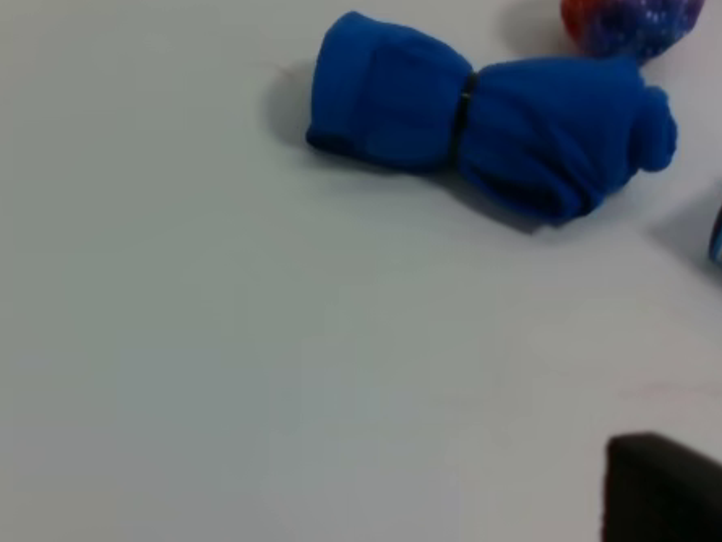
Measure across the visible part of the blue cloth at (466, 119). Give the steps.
Physical span ≈ 15.8 cm
Edges: (311, 94), (671, 154)
Span in pixels = √((671 - 311)² + (154 - 94)²) = 365 px
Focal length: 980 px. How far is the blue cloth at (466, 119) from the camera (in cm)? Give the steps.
Distance from the camera = focal length · physical span / span in pixels = 980 · 15.8 / 365 = 42.4 cm
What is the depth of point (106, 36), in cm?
58.3
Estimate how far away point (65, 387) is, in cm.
41.1
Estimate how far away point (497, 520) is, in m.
0.35
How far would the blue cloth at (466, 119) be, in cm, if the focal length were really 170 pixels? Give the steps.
Distance from the camera = focal length · physical span / span in pixels = 170 · 15.8 / 365 = 7.4 cm
